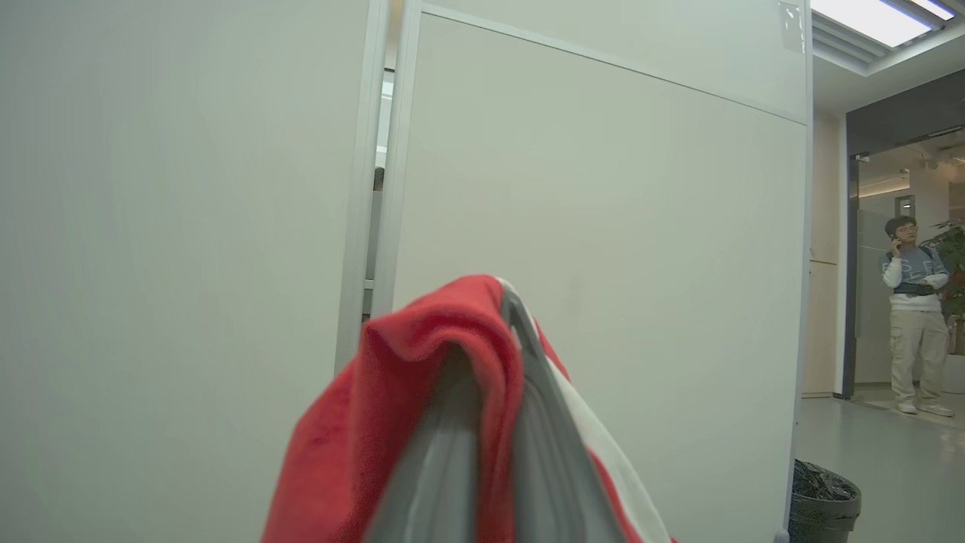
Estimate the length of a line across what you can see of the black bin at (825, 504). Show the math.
Actual span ≈ 16.7 cm
Edges: (791, 501), (860, 508)
Span in pixels = √((860 − 791)² + (508 − 501)²) = 69 px
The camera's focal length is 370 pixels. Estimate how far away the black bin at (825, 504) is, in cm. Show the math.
Distance from the camera = focal length × actual span ÷ span in pixels = 370 × 16.7 ÷ 69 = 89.6 cm
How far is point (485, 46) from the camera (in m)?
0.70
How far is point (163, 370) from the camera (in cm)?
54.0
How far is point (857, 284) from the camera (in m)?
3.05
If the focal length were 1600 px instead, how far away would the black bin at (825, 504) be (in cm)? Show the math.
Distance from the camera = focal length × actual span ÷ span in pixels = 1600 × 16.7 ÷ 69 = 387.2 cm
